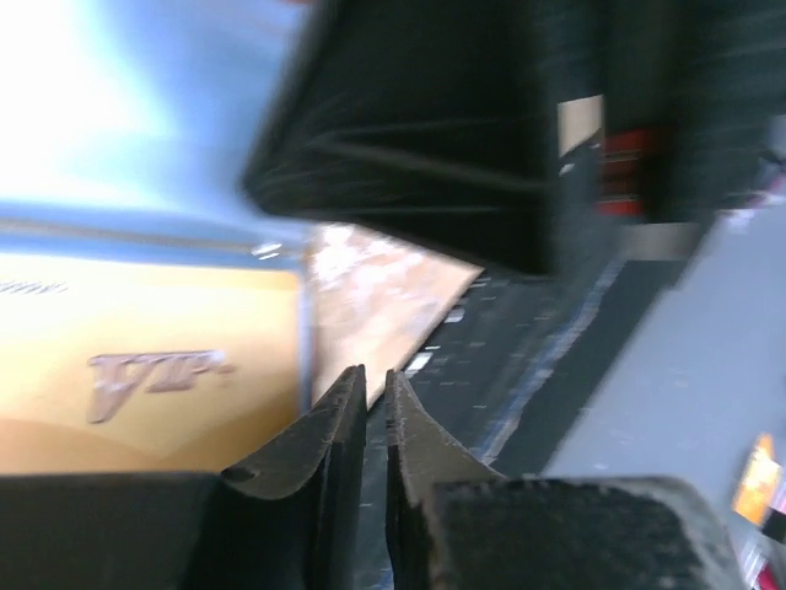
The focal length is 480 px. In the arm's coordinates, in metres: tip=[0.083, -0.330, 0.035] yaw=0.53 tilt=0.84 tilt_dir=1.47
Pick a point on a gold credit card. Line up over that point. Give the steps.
Gold credit card: pixel (140, 365)
Where the gripper would land: (336, 355)
Gap right in the picture ~ -0.063 m
Gap up in the picture ~ 0.011 m, ignoring height (the point only appears below the landing spot because of the viewpoint)
Picture right, in the arm's axes = (cos(yaw), sin(yaw)) = (cos(0.53), sin(0.53)) = (0.863, 0.506)
Picture up, in the arm's axes = (-sin(yaw), cos(yaw)) = (-0.506, 0.863)
Move = gap right * picture right + gap up * picture up = -0.063 * (0.863, 0.506) + 0.011 * (-0.506, 0.863) = (-0.060, -0.022) m
Target = tip + move = (0.083, -0.330) + (-0.060, -0.022) = (0.023, -0.352) m
Length of the move = sqrt((-0.060)**2 + (-0.022)**2) = 0.064 m
Lined up already (within 0.02 m)? 0.064 >= 0.02, so no
